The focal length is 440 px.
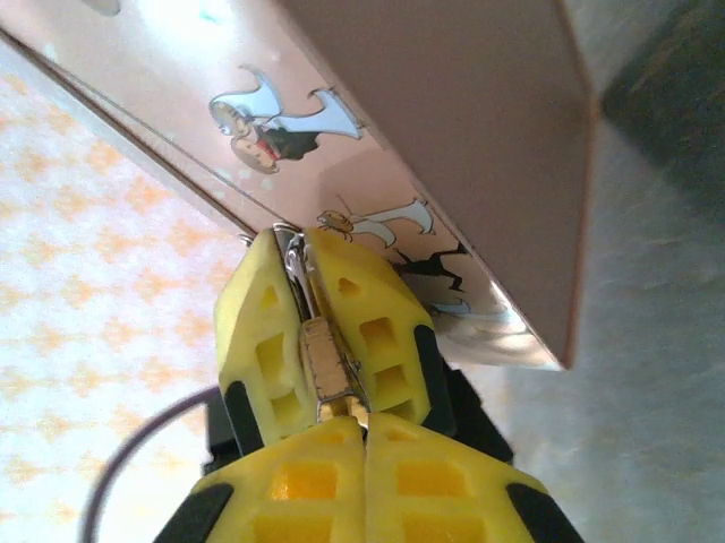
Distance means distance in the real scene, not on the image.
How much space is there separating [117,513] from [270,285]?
0.808 metres

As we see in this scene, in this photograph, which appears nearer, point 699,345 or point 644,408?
point 699,345

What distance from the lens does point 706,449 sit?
19.5cm

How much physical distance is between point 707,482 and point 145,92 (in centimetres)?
26.5

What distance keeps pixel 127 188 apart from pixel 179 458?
437 mm

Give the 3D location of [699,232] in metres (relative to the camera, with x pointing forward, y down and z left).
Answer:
(0.186, -0.015, -0.141)

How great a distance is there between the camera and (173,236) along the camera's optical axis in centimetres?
69.4

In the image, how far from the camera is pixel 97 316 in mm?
703

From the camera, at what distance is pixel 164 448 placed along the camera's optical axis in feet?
2.286

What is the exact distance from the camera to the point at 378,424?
8.3 cm

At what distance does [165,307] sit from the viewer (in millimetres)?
695

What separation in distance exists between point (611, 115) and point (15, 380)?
89.1cm

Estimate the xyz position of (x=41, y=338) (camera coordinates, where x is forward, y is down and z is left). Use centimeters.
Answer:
(71.0, 11.5, 52.7)

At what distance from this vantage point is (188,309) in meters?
0.693

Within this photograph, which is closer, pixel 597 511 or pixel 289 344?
pixel 289 344

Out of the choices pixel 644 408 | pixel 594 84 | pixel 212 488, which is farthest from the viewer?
pixel 594 84

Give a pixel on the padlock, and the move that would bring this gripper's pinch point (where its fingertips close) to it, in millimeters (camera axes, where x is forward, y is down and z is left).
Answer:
[326,368], offset (1, -14, 9)

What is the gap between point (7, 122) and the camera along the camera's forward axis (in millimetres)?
709
